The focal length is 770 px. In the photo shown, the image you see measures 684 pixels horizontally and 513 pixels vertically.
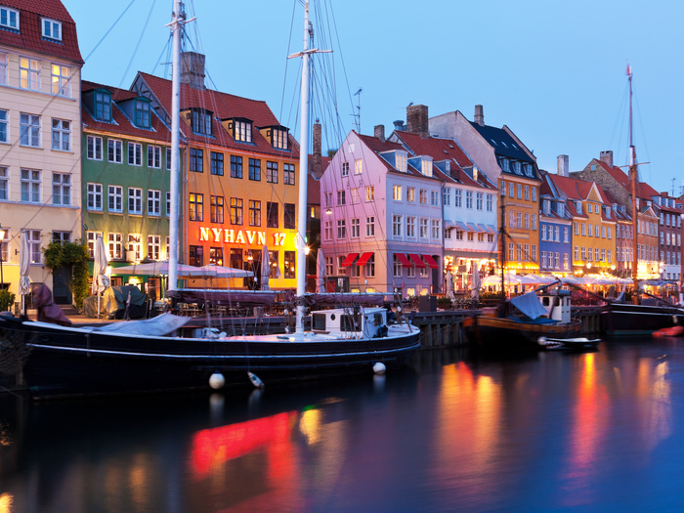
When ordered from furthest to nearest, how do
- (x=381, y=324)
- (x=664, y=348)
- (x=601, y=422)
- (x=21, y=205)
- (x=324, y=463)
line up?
1. (x=664, y=348)
2. (x=21, y=205)
3. (x=381, y=324)
4. (x=601, y=422)
5. (x=324, y=463)

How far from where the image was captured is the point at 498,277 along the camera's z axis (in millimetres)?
47668

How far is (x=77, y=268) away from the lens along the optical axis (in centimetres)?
3763

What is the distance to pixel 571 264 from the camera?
236ft

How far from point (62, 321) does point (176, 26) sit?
11.0 m

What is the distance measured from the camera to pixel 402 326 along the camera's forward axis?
107ft

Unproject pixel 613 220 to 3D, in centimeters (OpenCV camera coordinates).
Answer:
(2775, -370, 7830)

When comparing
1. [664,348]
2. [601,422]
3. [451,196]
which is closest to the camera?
[601,422]

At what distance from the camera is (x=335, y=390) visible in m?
26.1

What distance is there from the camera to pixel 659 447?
18.1m

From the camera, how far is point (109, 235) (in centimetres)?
4030

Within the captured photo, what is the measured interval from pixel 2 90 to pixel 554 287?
140 feet

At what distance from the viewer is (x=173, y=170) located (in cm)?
2619

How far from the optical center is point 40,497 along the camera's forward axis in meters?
14.0

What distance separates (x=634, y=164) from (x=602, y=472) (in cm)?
4894

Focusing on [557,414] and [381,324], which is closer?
[557,414]

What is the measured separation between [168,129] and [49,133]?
7.00m

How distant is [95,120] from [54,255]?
7.67 metres

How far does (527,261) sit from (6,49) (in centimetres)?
4438

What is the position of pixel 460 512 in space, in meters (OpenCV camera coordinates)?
(2.02, 4.36, 13.10)

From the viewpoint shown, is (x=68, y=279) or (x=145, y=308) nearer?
(x=145, y=308)

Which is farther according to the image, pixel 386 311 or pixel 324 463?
pixel 386 311

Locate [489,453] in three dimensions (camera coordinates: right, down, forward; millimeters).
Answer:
(3342, 4485, 17473)
